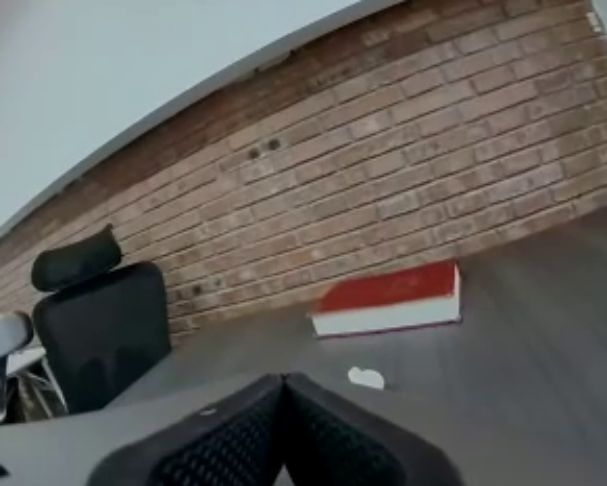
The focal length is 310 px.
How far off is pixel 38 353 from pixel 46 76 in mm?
1463

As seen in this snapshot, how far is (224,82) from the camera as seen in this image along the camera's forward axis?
85.6 centimetres

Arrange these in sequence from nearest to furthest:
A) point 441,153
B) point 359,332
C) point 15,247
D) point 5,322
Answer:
point 5,322
point 359,332
point 441,153
point 15,247

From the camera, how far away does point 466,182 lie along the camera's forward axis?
2.660 ft

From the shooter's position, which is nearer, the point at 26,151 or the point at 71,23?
the point at 71,23

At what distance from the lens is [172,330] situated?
46.80 inches

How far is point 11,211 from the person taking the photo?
1180 mm

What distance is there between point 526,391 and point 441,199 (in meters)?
0.635

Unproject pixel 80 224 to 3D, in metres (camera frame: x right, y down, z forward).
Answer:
(-0.995, -0.071, 1.222)

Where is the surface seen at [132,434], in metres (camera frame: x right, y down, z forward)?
(-0.287, 0.333, 0.457)

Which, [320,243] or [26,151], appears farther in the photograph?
[26,151]

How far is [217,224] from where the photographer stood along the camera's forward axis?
103.4 centimetres

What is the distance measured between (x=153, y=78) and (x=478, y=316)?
104.0 cm

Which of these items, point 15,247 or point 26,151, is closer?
point 26,151

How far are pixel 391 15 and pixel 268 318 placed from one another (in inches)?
36.20

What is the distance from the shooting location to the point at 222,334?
2.724 ft

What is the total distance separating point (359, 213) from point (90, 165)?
3.356 ft

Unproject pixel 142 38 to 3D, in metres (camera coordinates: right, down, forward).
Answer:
(-0.512, -0.648, 0.815)

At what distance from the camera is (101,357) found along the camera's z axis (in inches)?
35.97

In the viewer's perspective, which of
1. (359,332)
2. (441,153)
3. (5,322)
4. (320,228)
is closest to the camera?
(5,322)

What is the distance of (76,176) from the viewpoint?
1.095 meters

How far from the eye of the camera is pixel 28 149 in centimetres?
106.0

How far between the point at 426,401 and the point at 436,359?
0.270ft
